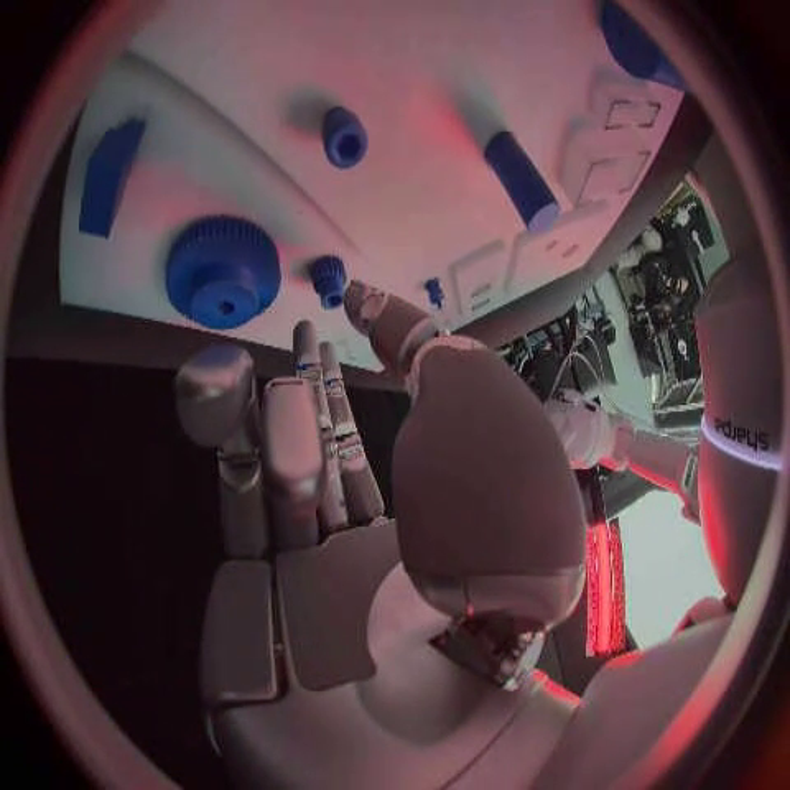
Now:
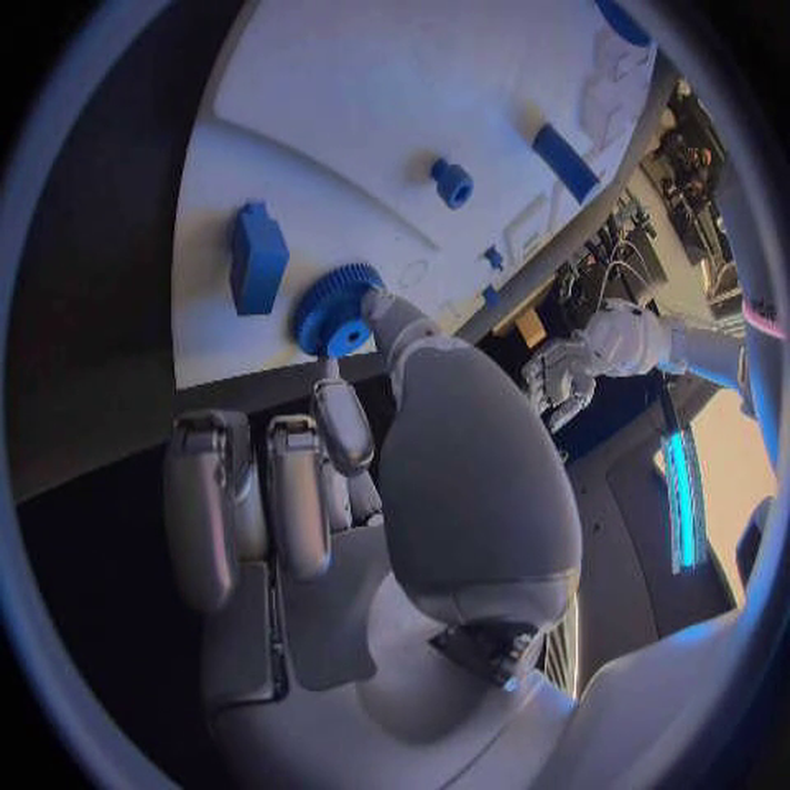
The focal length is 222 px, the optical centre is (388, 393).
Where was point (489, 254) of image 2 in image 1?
[430, 286]
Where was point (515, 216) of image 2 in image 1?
[467, 253]
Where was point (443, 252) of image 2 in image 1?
[367, 258]
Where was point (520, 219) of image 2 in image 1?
[472, 258]
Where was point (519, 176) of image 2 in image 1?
[472, 199]
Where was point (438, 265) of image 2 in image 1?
[362, 273]
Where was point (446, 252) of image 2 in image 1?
[372, 260]
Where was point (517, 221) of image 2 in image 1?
[467, 259]
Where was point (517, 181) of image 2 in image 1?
[470, 205]
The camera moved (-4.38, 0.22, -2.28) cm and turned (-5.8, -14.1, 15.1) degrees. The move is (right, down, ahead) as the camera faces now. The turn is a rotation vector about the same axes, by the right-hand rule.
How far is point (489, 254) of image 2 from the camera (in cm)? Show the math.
Match in image 1: (430, 286)
Lens distortion: too large to triangulate
Depth ~ 19.1 cm
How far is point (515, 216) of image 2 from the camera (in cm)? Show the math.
Match in image 1: (467, 253)
Lens distortion: too large to triangulate
Depth ~ 16.1 cm
